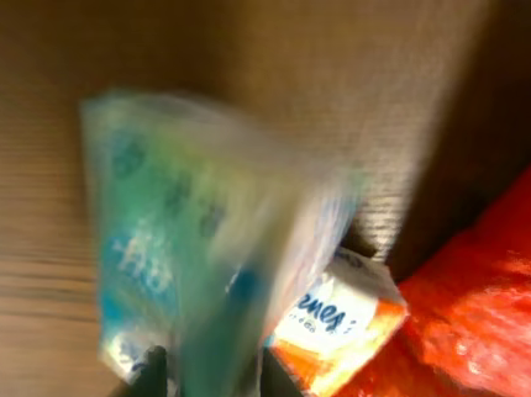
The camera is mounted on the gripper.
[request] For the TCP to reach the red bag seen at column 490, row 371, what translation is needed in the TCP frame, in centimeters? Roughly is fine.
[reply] 8 centimeters to the right, 1 centimeter down, 1 centimeter forward
